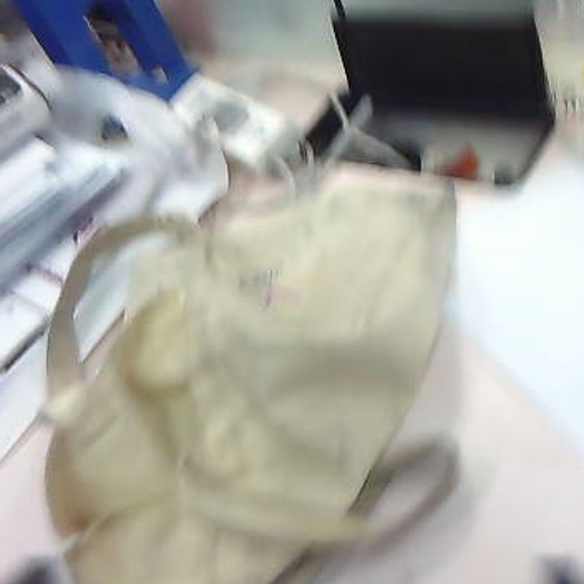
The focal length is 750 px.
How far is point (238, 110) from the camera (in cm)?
77.2
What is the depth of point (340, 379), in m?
0.512
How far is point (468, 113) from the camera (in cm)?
72.6
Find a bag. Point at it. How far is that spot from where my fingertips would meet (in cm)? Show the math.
Where the fingertips would meet: at (300, 561), depth ≈ 9.6 cm
Bag: at (246, 403), depth ≈ 51.8 cm
Forward = object depth − fingertip depth = 51.8 − 9.6 = 42.2 cm
Right of the fingertips ≈ -7.7 cm
Down from the fingertips ≈ 5.6 cm
Total distance = √(forward² + right² + down²) = √(42.2² + (-7.7)² + 5.6²) = 43.3 cm
